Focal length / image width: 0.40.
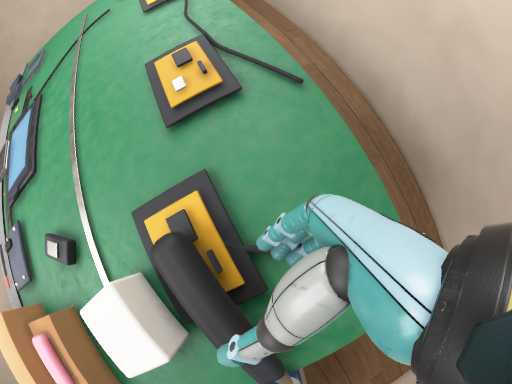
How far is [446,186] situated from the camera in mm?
880

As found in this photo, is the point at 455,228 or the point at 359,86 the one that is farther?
the point at 359,86

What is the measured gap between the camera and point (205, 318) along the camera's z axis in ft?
0.983

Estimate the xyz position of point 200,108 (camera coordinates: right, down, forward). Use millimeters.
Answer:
(-139, -208, 472)

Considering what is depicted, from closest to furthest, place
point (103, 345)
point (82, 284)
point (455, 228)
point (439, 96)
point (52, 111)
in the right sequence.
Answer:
point (103, 345) → point (82, 284) → point (52, 111) → point (439, 96) → point (455, 228)

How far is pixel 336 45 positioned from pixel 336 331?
5.496ft

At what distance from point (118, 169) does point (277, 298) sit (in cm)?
56.3

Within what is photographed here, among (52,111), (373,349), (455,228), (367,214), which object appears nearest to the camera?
(367,214)

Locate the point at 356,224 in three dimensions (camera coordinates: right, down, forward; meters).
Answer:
(0.045, 0.014, 0.083)

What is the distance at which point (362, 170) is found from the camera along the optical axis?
1.470 ft

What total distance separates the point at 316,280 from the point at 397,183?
4.638 feet

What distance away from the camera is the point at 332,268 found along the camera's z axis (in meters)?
0.078

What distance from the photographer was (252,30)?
1.770 ft

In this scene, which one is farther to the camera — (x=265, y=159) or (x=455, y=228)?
(x=455, y=228)

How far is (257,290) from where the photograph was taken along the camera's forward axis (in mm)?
395

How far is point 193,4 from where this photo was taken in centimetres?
59.5

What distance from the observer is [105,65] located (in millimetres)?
562

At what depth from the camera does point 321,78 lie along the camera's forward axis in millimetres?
1295

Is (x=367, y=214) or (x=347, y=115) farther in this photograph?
(x=347, y=115)

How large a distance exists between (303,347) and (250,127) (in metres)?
0.550

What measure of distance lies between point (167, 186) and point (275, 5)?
82.46 inches

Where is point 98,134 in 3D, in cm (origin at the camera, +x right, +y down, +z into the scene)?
(-50.3, -18.4, 50.4)

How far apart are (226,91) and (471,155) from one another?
1188 mm
